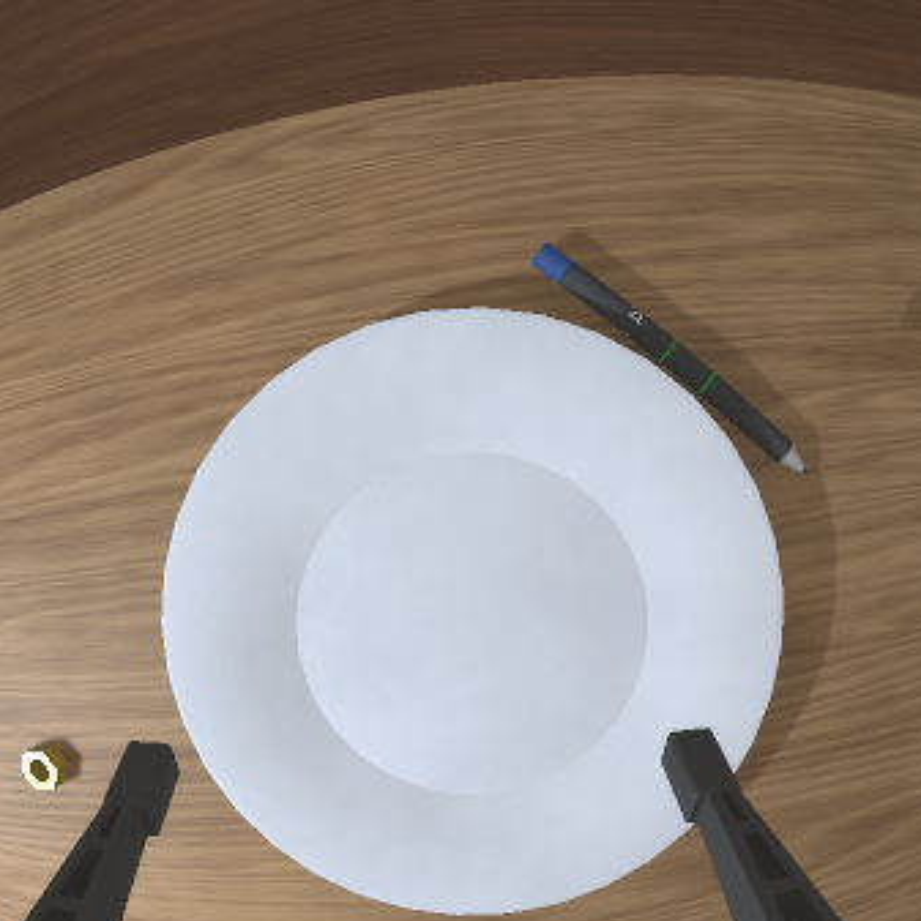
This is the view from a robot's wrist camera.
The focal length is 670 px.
Image-frame vertical shift to point the gripper at the nut at pixel (x=39, y=772): down
approach-axis distance from the gripper tips to the pen at pixel (x=668, y=353) (centimeters): 14
left/right shift for the nut at pixel (x=39, y=772) (centimeters; positive means right): -18
